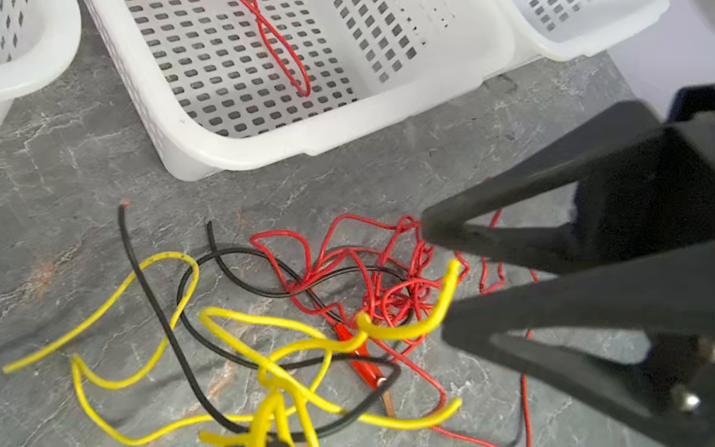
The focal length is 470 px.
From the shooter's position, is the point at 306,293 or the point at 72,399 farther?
the point at 306,293

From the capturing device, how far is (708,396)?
0.499 feet

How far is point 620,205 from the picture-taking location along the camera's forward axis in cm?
18.6

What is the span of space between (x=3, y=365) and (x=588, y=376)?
0.796 ft

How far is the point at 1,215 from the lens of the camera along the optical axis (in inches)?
8.72

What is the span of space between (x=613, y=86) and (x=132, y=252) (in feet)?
1.951

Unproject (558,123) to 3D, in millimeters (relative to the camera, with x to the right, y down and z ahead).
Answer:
(197, -97, 550)

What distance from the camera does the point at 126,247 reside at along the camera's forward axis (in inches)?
9.98

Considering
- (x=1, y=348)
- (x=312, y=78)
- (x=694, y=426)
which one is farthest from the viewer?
(x=312, y=78)

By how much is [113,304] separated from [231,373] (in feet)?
0.252

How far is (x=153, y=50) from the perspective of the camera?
301 millimetres

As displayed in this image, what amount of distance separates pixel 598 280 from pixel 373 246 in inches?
8.50

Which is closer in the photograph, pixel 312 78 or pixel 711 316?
pixel 711 316

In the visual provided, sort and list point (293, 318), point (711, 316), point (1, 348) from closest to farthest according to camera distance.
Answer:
point (711, 316)
point (1, 348)
point (293, 318)

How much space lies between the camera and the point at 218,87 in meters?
0.321

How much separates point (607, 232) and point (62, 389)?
24.4 cm

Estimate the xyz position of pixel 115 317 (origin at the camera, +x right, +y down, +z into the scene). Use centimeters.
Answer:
(-13.2, 4.9, 24.0)

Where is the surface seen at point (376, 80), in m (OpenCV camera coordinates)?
(0.012, -0.109, 0.398)

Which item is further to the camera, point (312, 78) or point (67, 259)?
point (312, 78)

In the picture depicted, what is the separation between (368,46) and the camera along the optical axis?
39.5cm

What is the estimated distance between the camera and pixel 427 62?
1.222 ft

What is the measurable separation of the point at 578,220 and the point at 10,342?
25.7cm

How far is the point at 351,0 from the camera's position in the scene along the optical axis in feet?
1.290
